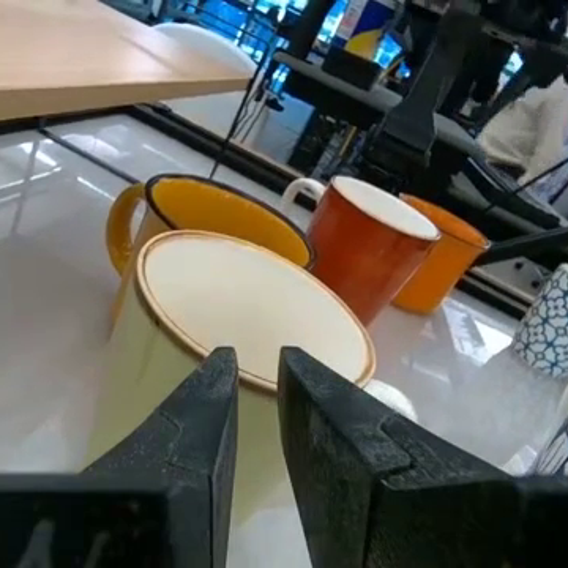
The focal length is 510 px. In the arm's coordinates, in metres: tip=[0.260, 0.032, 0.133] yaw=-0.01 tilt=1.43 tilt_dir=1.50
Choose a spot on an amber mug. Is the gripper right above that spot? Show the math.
Amber mug: pixel (198, 204)
Where the gripper would land: below the picture
Gap right in the picture ≈ -0.002 m
Gap up in the picture ≈ 0.250 m
Picture right, in the arm's axes = (cos(yaw), sin(yaw)) = (cos(-0.01), sin(-0.01)) = (1.000, -0.010)
Picture up, in the arm's axes = (-sin(yaw), cos(yaw)) = (0.010, 1.000)
Move = gap right × picture right + gap up × picture up = -0.002 × (1.000, -0.010) + 0.250 × (0.010, 1.000) = (0.001, 0.250) m
Target = tip + move = (0.260, 0.032) + (0.001, 0.250) = (0.261, 0.282) m
Length of the move = √(0.001² + 0.250²) = 0.250 m
Lined up (within 0.02 m)? 0.250 ≥ 0.02, so no
